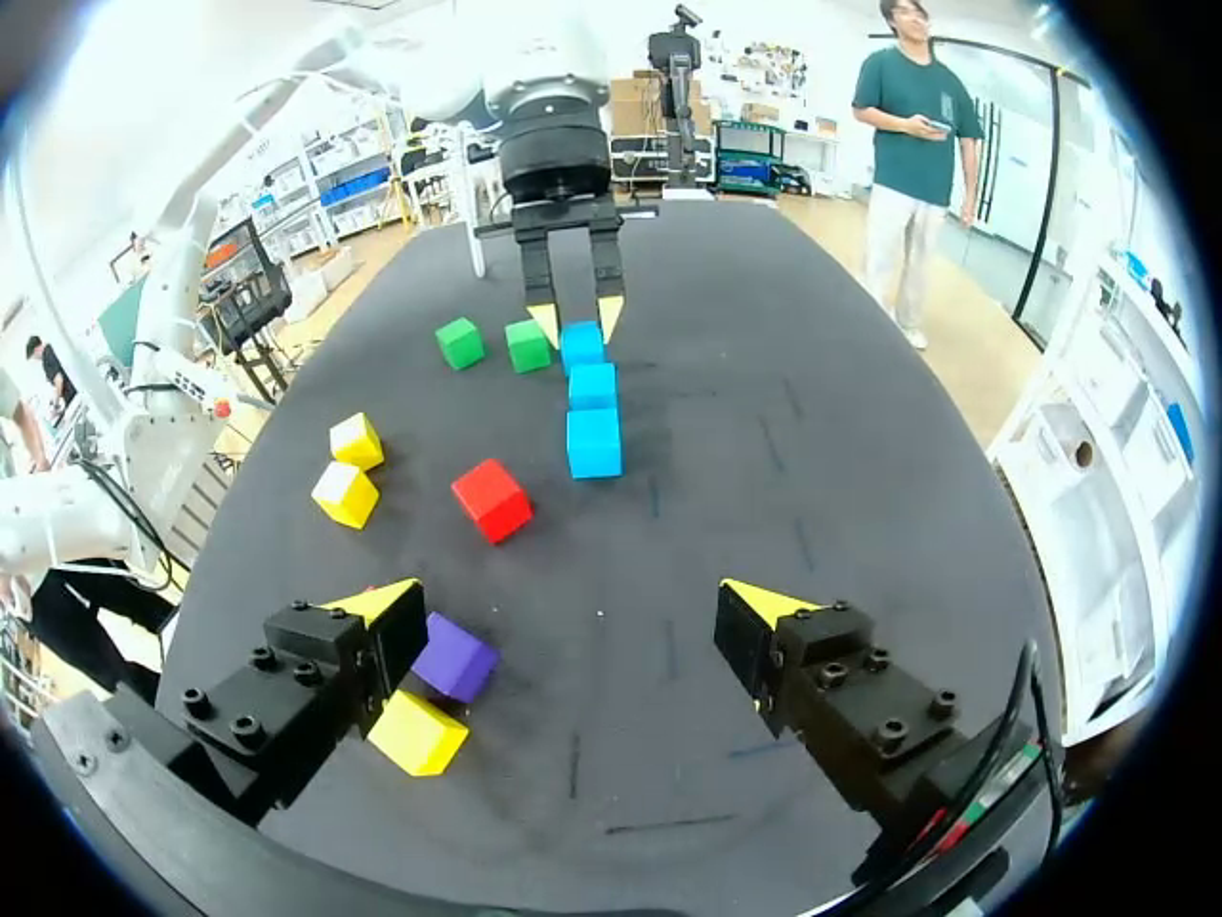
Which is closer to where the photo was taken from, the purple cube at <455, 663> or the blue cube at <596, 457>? Of the purple cube at <455, 663> and the blue cube at <596, 457>, the shallower in depth is the purple cube.
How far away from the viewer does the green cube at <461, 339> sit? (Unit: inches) The camera sees the green cube at <461, 339> at a depth of 12.6in.
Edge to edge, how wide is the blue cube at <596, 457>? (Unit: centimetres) Side to side, the width of the blue cube at <596, 457> is about 2.9cm.
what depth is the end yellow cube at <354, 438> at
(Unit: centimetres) The end yellow cube at <354, 438> lies at roughly 25.1cm from the camera.
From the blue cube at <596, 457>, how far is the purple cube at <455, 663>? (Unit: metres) The blue cube at <596, 457> and the purple cube at <455, 663> sit about 0.136m from each other.
